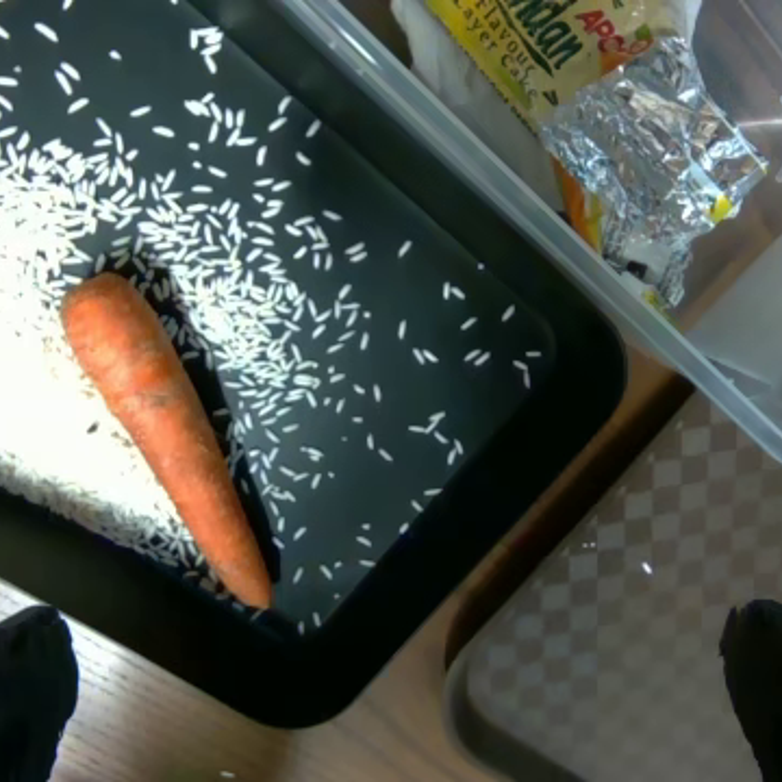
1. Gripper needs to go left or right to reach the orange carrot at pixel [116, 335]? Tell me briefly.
Confirmed: left.
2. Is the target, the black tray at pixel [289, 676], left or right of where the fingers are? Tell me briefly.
The black tray? left.
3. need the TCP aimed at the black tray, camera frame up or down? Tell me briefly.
Down, toward the black tray.
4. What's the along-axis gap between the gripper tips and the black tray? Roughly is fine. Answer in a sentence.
That'd be 13 centimeters.
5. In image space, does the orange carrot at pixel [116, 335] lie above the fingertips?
Yes.
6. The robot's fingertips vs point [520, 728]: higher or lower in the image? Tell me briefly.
In the image, the robot's fingertips appear higher than point [520, 728].
